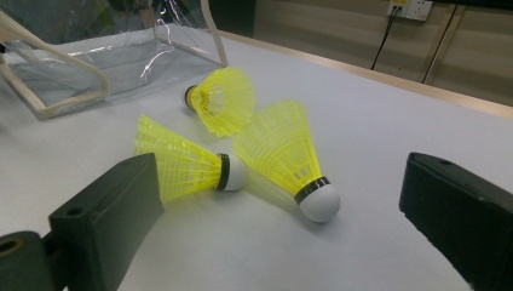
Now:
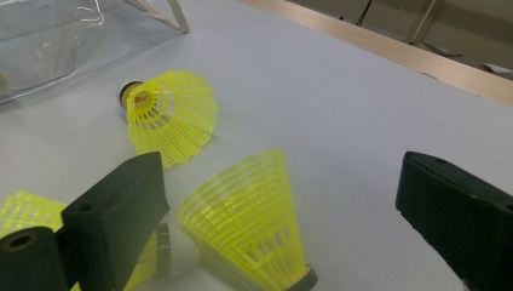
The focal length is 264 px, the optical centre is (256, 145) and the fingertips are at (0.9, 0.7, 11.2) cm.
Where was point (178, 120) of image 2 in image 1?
[225, 112]
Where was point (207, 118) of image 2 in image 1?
[247, 108]
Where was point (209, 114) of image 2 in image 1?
[249, 105]
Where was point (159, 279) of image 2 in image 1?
[219, 190]
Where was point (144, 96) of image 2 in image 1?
[201, 96]
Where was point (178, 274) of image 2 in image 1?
[232, 188]
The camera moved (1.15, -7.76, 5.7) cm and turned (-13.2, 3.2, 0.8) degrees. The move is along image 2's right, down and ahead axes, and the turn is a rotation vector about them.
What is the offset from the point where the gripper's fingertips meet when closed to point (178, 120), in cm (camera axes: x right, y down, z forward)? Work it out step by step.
Same point in image 1: (225, 112)
Lens distortion: small
With the camera's turn undone = (225, 112) rotated by (13.2, -3.2, -0.8) degrees = (207, 47)
Shift in y = 47 − 120 = -73 px
Pixels from centre = 47 − 145 = -98 px
Depth = (focal length × move down − pixels from centre × move ahead) ÷ shift = (264 × (-7.76) − (-98) × 5.7) ÷ (-73) = (-2048.64 − (-558.6)) ÷ (-73) = -1490.04 ÷ (-73) = 20.4 cm
Right of the camera = (x − centre x) × depth ÷ focal length = (178 − 256) × 20.4 ÷ 264 = -6.0 cm
Down from the camera = (y − centre y) × depth ÷ focal length = (120 − 145) × 20.4 ÷ 264 = -1.9 cm
From the fingertips = (right, down, depth) − fingertips = (-6.0, -1.9, 20.4) − (0.9, 0.7, 11.2) = (-6.9, -2.6, 9.2) cm
Is that point where the fingertips would close? no
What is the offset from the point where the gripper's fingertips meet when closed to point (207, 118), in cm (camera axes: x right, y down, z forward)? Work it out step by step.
Same point in image 1: (247, 108)
Lens distortion: small
With the camera's turn undone = (247, 108) rotated by (13.2, -3.2, -0.8) degrees = (230, 43)
Shift in y = 43 − 118 = -75 px
Pixels from centre = 43 − 145 = -102 px
Depth = (focal length × move down − pixels from centre × move ahead) ÷ shift = (264 × (-7.76) − (-102) × 5.7) ÷ (-75) = (-2048.64 − (-581.4)) ÷ (-75) = -1467.24 ÷ (-75) = 19.6 cm
Right of the camera = (x − centre x) × depth ÷ focal length = (207 − 256) × 19.6 ÷ 264 = -3.6 cm
Down from the camera = (y − centre y) × depth ÷ focal length = (118 − 145) × 19.6 ÷ 264 = -2.0 cm
From the fingertips = (right, down, depth) − fingertips = (-3.6, -2.0, 19.6) − (0.9, 0.7, 11.2) = (-4.5, -2.7, 8.4) cm
Is that point where the fingertips would close? no
